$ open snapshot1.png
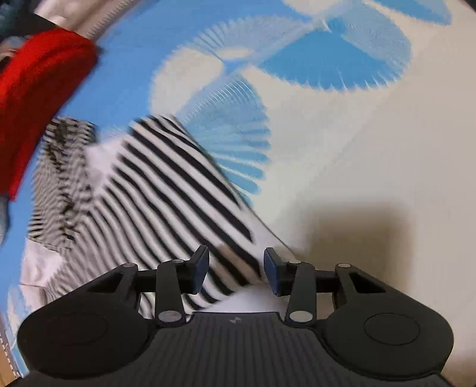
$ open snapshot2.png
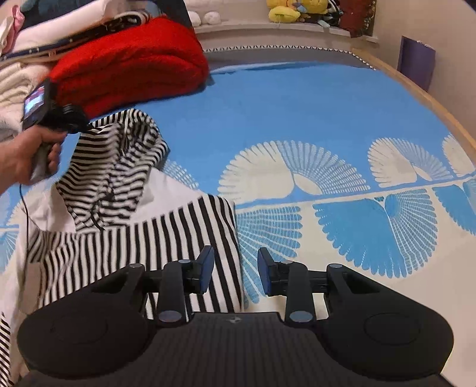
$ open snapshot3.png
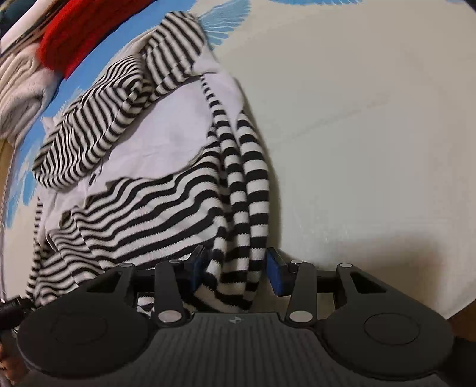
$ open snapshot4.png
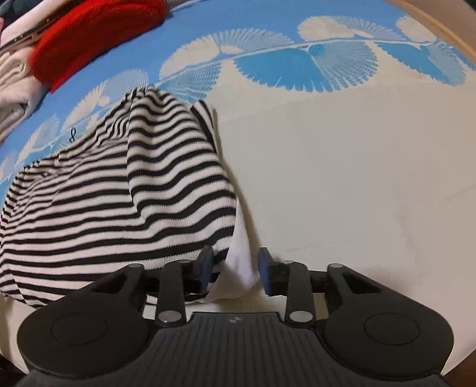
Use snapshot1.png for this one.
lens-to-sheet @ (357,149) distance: 7 in
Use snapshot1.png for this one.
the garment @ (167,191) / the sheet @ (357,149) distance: 7 in
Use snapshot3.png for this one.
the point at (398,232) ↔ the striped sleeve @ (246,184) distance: 5 in
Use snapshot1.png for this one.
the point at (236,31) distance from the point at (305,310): 14 in
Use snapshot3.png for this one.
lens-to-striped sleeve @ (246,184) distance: 6 in
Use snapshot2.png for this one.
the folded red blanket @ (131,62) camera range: 18 in
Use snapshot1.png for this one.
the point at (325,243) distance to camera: 6 in
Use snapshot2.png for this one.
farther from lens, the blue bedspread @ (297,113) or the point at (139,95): the point at (139,95)
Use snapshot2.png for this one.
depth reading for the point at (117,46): 17 in
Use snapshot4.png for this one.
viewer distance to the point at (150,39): 20 in
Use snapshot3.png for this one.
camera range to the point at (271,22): 9 in
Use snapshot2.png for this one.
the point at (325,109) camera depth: 19 in
